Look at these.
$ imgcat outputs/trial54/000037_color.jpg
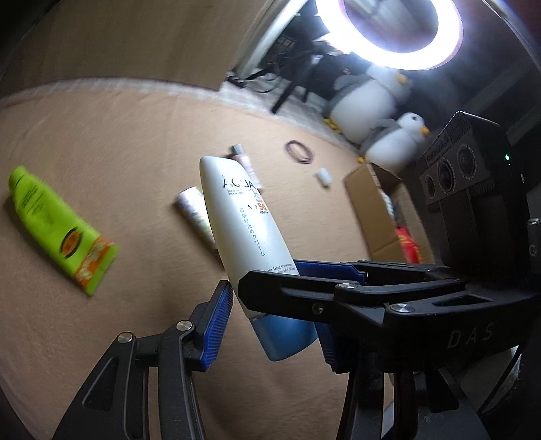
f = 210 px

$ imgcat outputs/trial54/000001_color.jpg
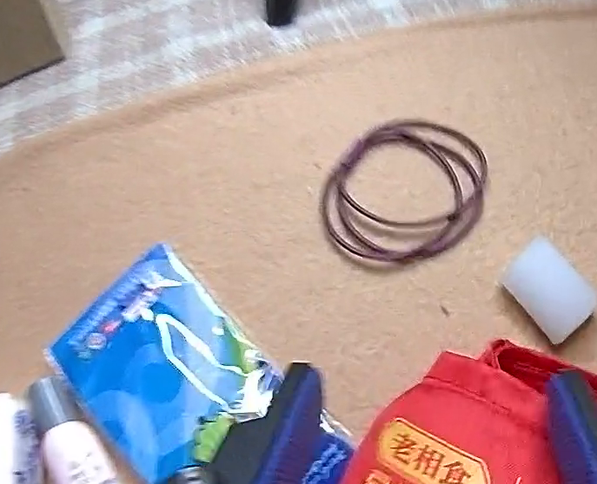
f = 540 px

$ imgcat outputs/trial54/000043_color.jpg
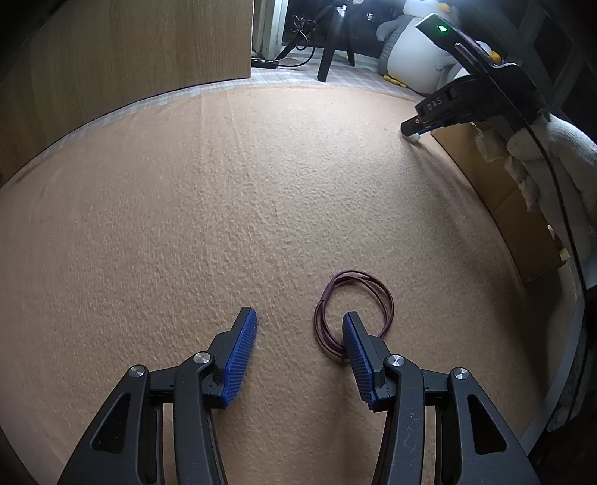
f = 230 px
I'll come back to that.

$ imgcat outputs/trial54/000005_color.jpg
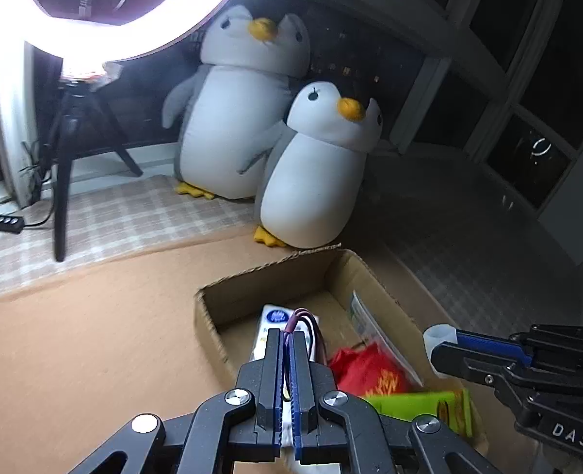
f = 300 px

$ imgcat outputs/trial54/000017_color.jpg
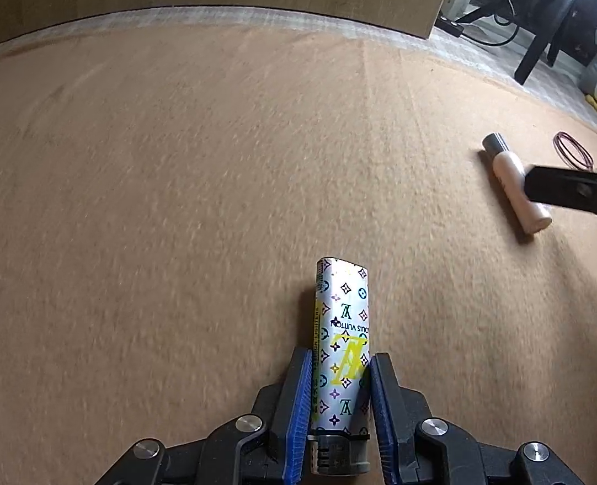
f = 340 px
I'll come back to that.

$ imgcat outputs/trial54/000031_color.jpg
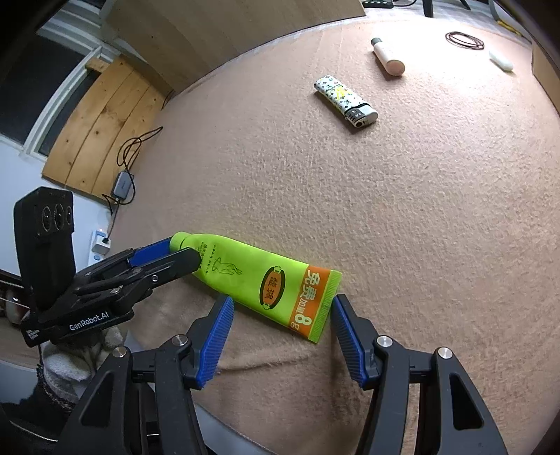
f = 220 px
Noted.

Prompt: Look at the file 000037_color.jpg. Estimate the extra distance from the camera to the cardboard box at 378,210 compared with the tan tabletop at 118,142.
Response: Around 0.125 metres deeper.

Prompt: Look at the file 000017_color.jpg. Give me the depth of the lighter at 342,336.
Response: Roughly 0.115 metres.

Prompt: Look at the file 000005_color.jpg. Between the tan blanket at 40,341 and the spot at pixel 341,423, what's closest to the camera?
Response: The spot at pixel 341,423 is closest.

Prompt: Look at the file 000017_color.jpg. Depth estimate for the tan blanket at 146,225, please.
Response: Approximately 0.146 metres.

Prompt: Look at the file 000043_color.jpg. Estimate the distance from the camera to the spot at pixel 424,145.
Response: The depth is 0.243 metres.

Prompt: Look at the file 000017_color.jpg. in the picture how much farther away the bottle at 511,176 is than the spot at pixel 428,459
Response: Just about 0.112 metres.

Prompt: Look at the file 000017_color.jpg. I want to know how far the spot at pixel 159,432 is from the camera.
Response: Roughly 0.105 metres from the viewpoint.

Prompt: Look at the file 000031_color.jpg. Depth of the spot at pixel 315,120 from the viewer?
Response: I'd say 0.170 metres.

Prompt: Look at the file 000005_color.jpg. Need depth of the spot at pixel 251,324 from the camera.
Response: 0.278 metres.

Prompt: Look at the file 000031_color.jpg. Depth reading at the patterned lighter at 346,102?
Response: Roughly 0.145 metres from the viewpoint.

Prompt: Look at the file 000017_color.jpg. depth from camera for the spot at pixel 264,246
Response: 0.148 metres, roughly.

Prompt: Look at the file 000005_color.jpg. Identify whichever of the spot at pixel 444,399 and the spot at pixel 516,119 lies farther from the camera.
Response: The spot at pixel 516,119, I'd say.

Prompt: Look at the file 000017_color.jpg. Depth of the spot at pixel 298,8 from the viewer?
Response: Maybe 0.275 metres.

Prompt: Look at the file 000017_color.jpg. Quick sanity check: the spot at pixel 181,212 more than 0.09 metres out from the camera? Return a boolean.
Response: true

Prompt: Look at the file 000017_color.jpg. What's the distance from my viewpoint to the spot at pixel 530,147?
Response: Roughly 0.221 metres from the viewpoint.

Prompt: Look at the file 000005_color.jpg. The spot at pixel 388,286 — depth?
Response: It's about 0.383 metres away.

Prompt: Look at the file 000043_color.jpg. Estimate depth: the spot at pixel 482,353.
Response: Depth: 0.131 metres.

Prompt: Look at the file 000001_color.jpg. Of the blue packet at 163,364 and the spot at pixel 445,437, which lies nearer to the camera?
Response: The spot at pixel 445,437, by the look of it.

